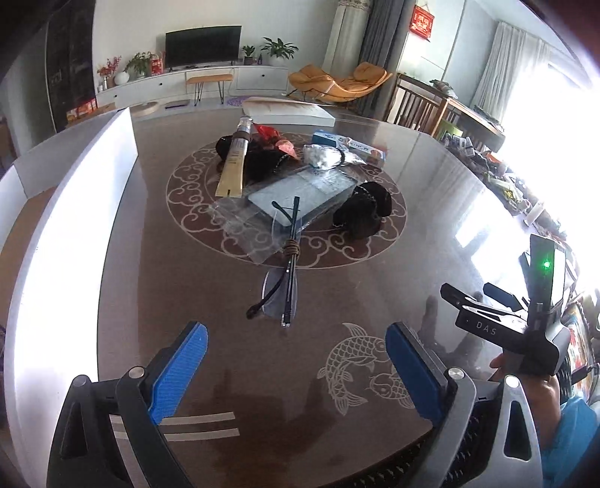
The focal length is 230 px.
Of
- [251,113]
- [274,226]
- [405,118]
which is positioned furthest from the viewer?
[405,118]

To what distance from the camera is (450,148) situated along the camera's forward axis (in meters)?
0.802

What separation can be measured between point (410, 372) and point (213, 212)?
0.248 meters

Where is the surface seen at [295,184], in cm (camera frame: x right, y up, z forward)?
(0.2, 9.9, 29.2)

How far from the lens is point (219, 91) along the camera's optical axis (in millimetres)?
2024

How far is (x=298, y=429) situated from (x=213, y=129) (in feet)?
1.666

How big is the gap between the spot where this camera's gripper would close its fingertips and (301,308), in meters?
0.074

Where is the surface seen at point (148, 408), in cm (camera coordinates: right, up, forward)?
(-4.7, -4.7, 5.2)

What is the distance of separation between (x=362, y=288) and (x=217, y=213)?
17.8 cm

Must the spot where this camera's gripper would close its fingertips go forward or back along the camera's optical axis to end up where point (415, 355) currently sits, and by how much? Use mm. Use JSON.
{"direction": "back", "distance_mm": 52}

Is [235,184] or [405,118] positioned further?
[405,118]

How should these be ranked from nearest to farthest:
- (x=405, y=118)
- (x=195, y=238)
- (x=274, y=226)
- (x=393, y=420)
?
(x=393, y=420) → (x=195, y=238) → (x=274, y=226) → (x=405, y=118)

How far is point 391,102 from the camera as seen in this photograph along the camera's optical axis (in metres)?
1.909

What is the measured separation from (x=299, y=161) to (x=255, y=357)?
11.96 inches

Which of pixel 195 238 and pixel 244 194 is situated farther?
pixel 244 194

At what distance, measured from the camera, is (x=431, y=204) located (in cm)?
35.7

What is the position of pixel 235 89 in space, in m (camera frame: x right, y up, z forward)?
(-0.689, 2.018, 2.120)

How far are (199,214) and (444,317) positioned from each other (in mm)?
308

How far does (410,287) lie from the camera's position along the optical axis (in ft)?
0.775

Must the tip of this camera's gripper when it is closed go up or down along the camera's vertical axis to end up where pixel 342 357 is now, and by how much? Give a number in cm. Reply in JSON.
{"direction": "down", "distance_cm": 4.7}

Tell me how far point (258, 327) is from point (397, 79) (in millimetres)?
2715

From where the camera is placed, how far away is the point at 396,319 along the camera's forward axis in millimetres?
209

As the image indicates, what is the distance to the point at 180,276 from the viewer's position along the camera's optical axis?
0.202 metres

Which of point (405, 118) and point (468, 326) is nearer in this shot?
point (468, 326)

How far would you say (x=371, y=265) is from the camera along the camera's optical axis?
246mm

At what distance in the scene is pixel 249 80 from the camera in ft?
6.822

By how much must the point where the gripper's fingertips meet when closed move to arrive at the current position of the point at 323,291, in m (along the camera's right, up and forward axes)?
(0.028, 0.006, 0.087)
